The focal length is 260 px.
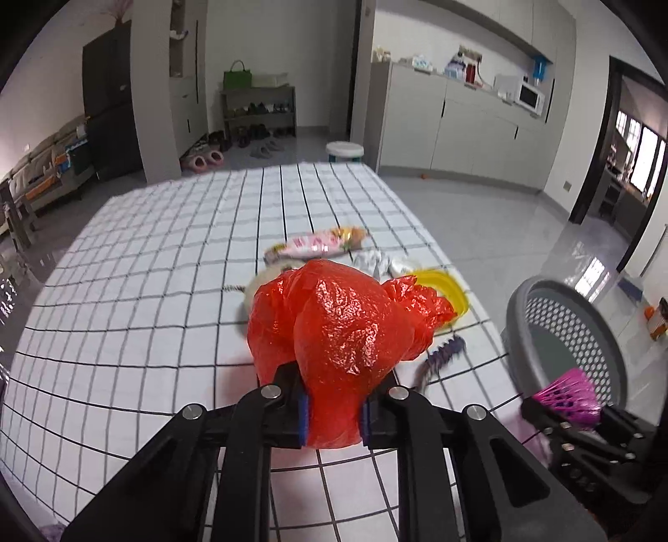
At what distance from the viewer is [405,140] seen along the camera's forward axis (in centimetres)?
148.5

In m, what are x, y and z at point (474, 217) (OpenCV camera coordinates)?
(0.853, -0.375, 1.368)

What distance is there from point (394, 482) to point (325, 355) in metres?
0.142

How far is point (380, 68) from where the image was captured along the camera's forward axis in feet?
3.959

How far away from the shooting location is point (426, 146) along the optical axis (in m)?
1.534

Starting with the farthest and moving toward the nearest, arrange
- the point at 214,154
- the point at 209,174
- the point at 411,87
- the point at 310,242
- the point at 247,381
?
the point at 214,154
the point at 411,87
the point at 209,174
the point at 310,242
the point at 247,381

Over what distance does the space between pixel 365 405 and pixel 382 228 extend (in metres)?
0.319

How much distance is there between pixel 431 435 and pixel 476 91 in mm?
2050

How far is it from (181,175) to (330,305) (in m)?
2.142

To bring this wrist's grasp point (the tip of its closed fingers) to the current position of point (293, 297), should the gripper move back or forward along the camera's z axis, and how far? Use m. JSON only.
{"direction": "back", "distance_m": 0.028}

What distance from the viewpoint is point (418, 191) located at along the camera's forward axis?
1537 mm

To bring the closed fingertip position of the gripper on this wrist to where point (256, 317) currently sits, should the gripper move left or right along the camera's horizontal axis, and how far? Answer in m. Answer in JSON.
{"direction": "left", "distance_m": 0.037}

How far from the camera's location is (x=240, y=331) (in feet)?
0.744

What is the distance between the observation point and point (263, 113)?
218.3 cm

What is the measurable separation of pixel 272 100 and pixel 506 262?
8.766 feet

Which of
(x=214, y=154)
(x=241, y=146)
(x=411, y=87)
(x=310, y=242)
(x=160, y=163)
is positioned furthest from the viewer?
(x=241, y=146)

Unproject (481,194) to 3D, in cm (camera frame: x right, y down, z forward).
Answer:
(113.5, -65.1, 166.5)

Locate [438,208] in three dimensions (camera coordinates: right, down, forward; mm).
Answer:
(619, -420, 1394)

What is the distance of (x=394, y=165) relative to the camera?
1.617 meters

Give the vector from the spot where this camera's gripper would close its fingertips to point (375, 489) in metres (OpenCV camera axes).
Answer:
(0.029, 0.113, 0.002)

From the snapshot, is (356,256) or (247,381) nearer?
(247,381)

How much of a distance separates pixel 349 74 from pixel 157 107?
2.070 m

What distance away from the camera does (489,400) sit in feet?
0.595

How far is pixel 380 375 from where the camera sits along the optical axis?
0.267 ft

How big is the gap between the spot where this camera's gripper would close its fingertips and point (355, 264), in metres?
0.171

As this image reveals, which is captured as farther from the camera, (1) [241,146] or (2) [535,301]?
(1) [241,146]

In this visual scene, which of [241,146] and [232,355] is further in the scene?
[241,146]
